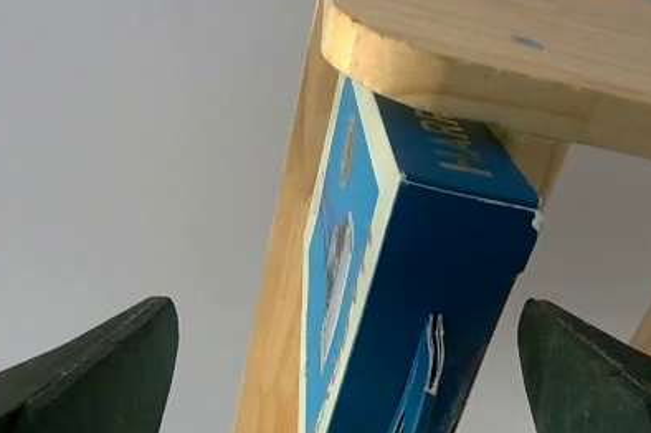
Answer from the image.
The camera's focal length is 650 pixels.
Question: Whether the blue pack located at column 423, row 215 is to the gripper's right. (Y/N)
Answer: Y

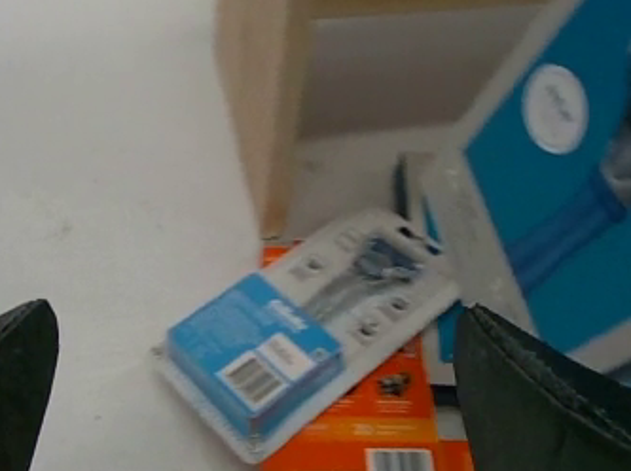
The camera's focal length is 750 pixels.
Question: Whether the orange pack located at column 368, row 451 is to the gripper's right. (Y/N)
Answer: Y

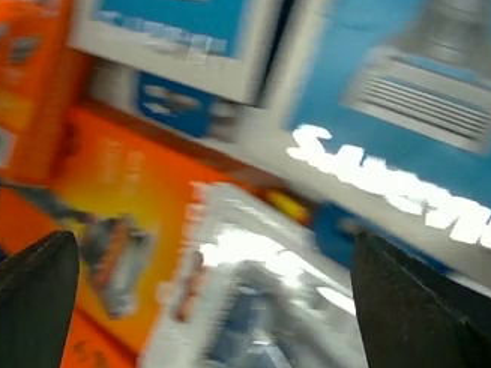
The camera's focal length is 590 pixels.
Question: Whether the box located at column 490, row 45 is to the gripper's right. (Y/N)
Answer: Y

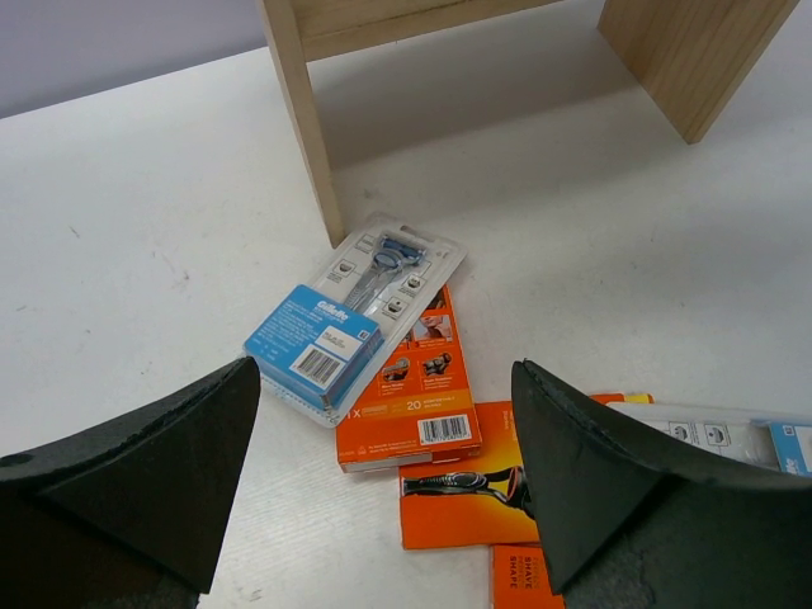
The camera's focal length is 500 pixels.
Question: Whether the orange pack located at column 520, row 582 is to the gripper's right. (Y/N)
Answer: Y

